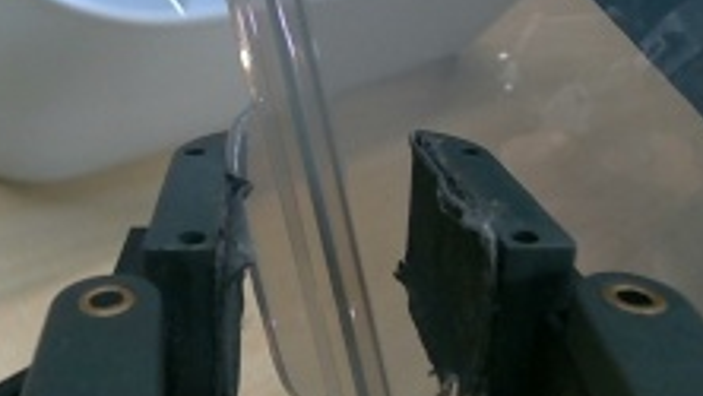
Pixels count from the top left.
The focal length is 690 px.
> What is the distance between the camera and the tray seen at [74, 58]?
Maybe 15.3 cm.
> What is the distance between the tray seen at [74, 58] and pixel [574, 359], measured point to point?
Roughly 12.8 cm in a straight line.
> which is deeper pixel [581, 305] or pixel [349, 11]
The farther one is pixel [349, 11].
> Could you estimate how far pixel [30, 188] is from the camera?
It's about 19.6 cm away.
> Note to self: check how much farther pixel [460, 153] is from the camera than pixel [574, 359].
Roughly 2.5 cm.
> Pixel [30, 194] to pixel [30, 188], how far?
Looks like 0.2 cm.
